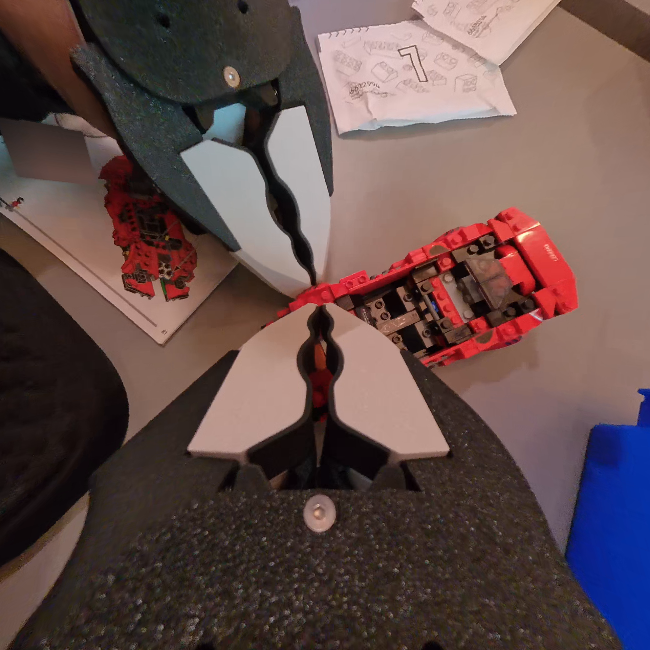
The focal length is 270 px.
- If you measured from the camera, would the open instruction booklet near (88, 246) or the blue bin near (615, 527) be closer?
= blue bin
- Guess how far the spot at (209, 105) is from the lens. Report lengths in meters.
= 0.102
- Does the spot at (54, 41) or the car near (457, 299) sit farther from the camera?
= car near (457, 299)
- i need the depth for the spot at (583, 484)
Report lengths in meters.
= 0.151
